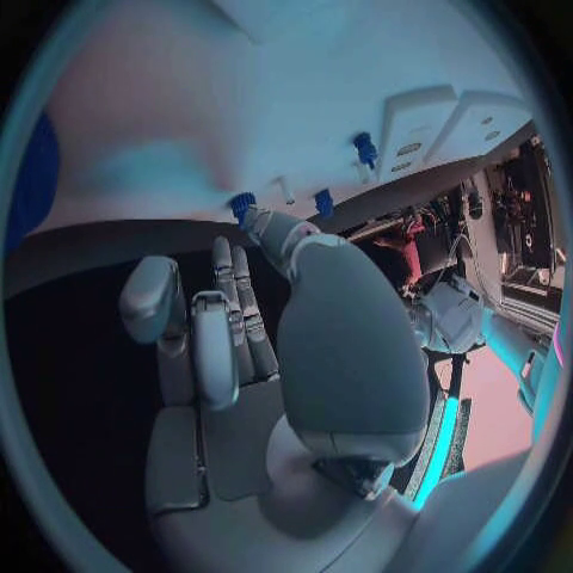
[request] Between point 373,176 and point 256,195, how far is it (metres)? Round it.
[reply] About 0.14 metres
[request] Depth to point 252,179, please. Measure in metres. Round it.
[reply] About 0.11 metres
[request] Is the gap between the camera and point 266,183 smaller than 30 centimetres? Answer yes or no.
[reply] Yes
